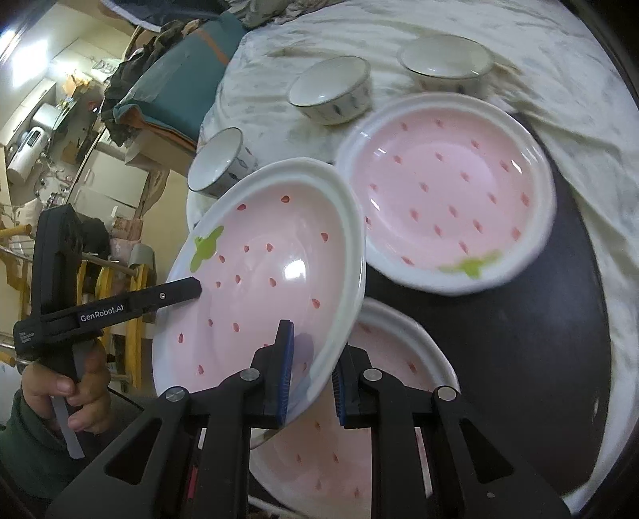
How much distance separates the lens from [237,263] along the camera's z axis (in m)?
0.18

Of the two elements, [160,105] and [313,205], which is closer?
[313,205]

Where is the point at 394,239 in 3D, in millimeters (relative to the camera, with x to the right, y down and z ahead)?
(70, -21, 193)

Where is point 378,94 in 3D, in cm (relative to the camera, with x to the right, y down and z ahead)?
(8.9, -22.5, 25.5)

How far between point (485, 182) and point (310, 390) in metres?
0.21

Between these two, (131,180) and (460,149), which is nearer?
(460,149)

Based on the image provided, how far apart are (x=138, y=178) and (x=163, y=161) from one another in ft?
6.11

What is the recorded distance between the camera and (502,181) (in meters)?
0.15

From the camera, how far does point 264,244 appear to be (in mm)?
169

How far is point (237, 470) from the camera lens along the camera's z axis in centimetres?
4.0

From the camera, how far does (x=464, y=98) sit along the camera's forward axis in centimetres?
16.0

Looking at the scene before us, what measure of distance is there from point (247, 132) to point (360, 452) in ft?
1.52

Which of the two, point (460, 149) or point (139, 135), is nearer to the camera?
point (460, 149)

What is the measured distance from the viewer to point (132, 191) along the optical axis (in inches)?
77.16

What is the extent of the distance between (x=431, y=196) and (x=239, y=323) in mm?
185

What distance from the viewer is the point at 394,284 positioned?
0.625 feet

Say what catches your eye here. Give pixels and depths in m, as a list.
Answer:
- matching pink plate (346,459): 0.155 m
- large pink strawberry-print ceramic plate (263,288): 0.158 m

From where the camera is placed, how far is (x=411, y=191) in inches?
7.80
